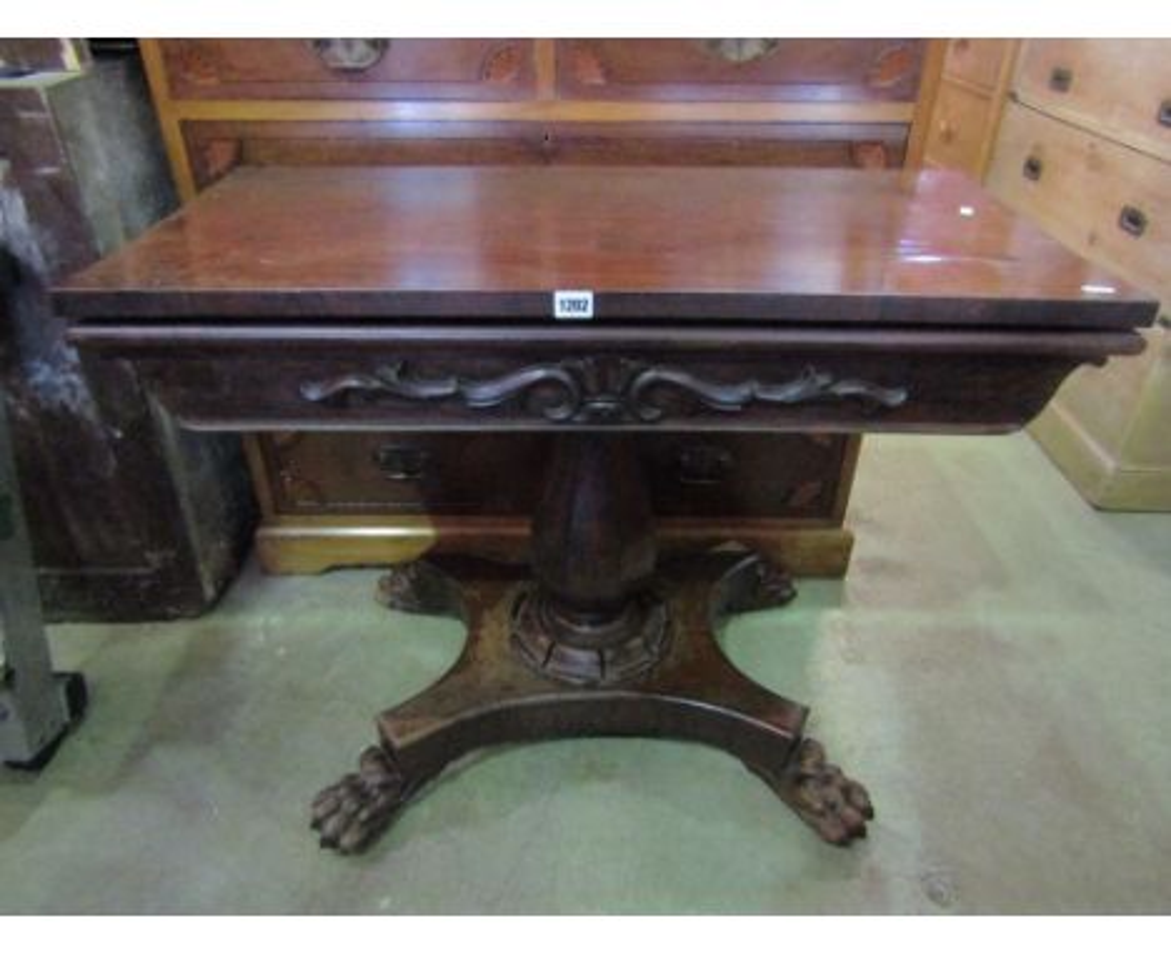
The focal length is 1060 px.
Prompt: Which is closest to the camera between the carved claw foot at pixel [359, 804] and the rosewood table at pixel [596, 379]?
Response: the rosewood table

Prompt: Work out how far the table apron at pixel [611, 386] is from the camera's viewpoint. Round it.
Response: 91cm

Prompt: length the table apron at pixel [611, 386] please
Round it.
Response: 86cm

